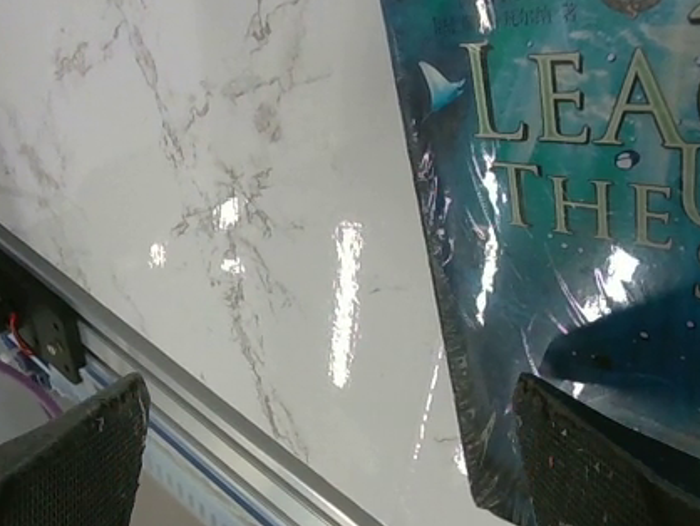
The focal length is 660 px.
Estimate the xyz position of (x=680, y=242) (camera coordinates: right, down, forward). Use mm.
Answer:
(56, -3, 112)

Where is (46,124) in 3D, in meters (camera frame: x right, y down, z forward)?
(-0.156, -0.071, 0.334)

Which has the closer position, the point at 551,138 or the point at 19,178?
the point at 551,138

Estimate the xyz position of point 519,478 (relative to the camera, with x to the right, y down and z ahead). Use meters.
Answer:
(0.046, 0.058, 0.173)

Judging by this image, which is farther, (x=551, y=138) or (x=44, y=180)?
(x=44, y=180)

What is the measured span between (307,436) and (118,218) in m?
0.14

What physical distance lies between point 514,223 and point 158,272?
0.749 feet

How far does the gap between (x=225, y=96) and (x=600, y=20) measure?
15.4 centimetres

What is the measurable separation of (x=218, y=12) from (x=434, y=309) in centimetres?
12.0

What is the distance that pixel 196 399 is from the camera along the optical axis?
0.36 meters

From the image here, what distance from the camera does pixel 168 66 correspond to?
0.809ft

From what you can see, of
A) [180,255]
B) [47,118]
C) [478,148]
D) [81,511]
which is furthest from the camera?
[47,118]

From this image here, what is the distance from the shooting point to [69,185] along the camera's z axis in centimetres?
34.6

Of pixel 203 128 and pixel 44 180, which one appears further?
pixel 44 180

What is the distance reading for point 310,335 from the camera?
0.26 meters

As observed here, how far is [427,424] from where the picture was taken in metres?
0.24

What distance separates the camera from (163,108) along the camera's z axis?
0.854ft

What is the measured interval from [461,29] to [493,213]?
0.04 meters

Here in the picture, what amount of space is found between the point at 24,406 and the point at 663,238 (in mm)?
638

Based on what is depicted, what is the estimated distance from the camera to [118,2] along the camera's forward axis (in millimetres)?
250

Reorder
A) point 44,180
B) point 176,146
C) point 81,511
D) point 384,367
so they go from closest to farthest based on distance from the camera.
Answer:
point 81,511
point 384,367
point 176,146
point 44,180

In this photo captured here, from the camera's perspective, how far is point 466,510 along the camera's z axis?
24.7 centimetres

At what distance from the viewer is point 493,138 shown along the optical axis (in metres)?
0.13
